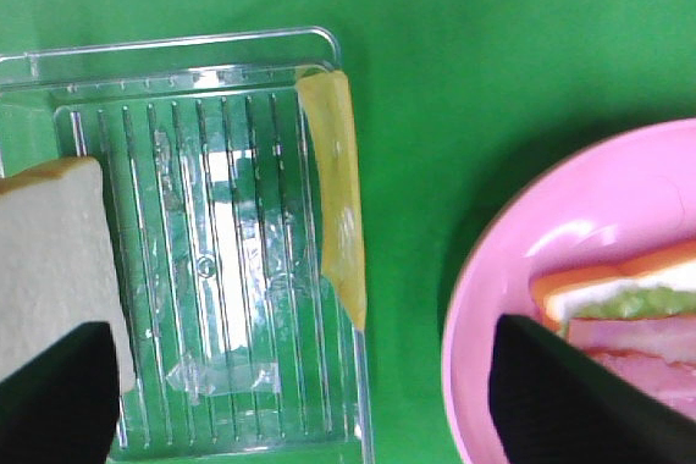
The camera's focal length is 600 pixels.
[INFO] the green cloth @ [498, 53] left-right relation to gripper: right
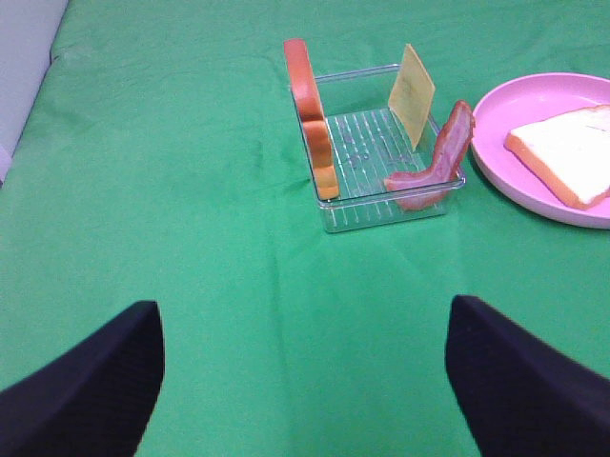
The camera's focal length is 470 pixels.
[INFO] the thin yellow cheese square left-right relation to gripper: right
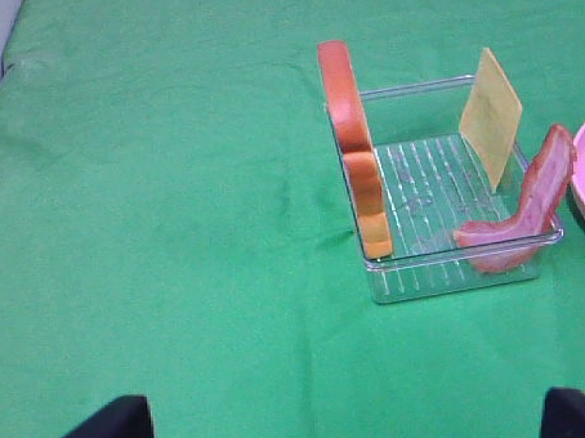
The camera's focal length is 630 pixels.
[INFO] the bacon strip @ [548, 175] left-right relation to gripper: right
